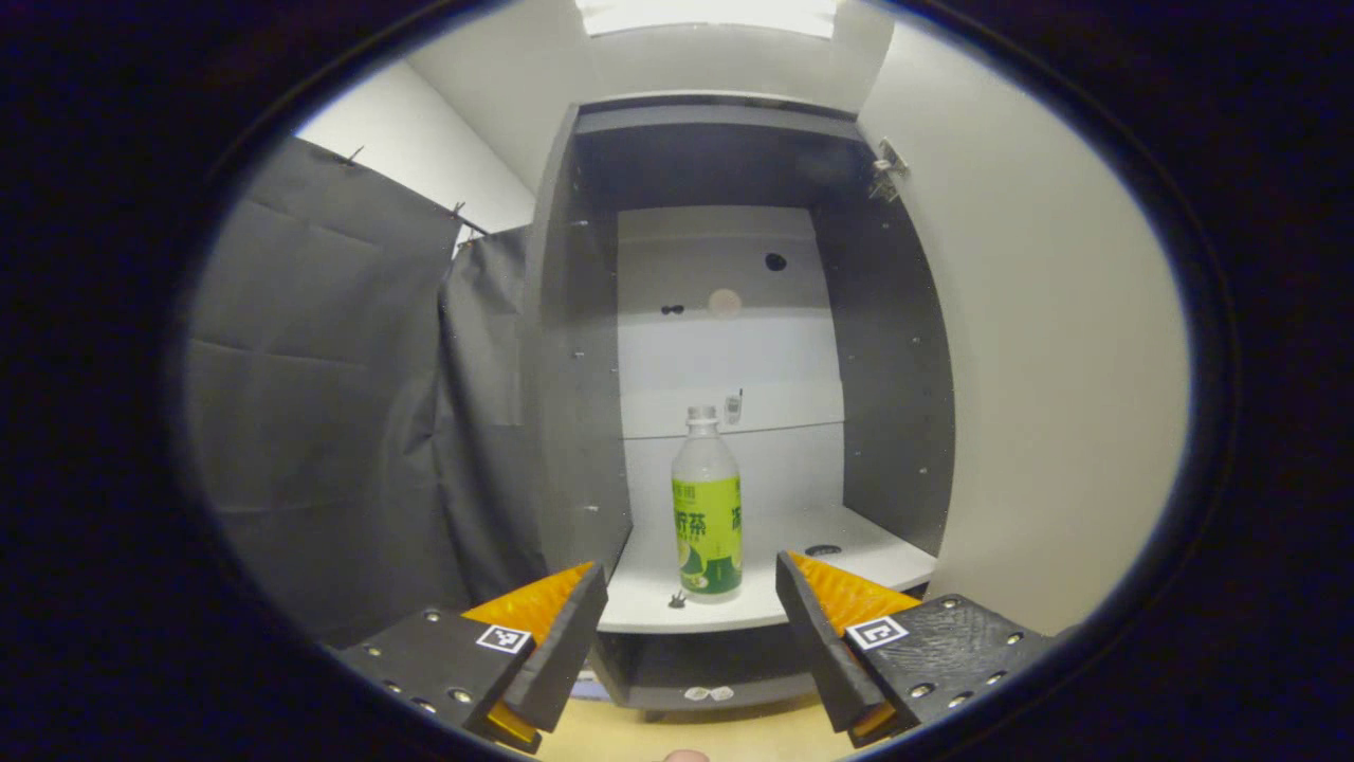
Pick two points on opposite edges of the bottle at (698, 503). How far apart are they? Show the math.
Physical size ≈ 5.9 cm
Endpoints: (673, 505), (741, 500)
Apparent size = √((741 - 673)² + (505 - 500)²) = 68 px
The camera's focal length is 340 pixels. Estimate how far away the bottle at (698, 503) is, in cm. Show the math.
Depth = focal length × physical size / apparent size = 340 × 5.9 / 68 = 29.5 cm
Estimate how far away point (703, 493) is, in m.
0.269
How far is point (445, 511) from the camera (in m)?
0.746
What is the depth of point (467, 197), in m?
1.288
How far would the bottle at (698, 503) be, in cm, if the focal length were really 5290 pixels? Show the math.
Depth = focal length × physical size / apparent size = 5290 × 5.9 / 68 = 459.0 cm
